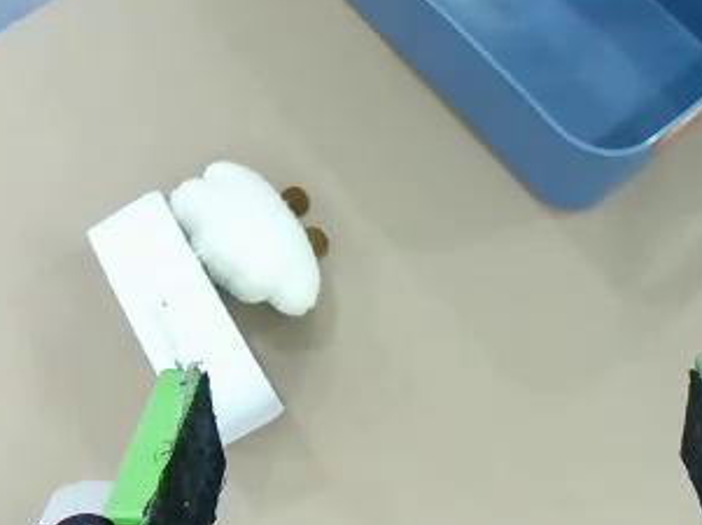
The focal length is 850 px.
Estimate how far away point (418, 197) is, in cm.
53.2
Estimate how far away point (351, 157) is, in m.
0.540
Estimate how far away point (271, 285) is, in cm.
45.6
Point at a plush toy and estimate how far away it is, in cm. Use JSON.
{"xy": [246, 232], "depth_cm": 45.6}
